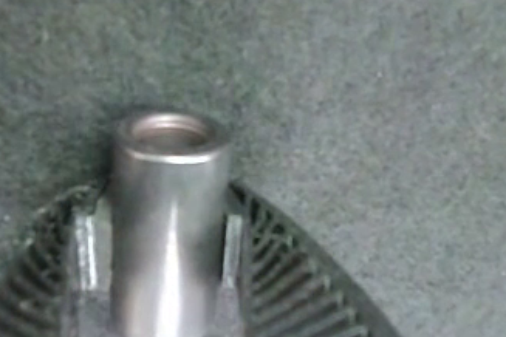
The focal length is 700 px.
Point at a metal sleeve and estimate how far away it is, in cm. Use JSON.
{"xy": [172, 180], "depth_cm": 10.8}
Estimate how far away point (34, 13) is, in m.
0.121
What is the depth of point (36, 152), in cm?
12.7
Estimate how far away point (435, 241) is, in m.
0.144
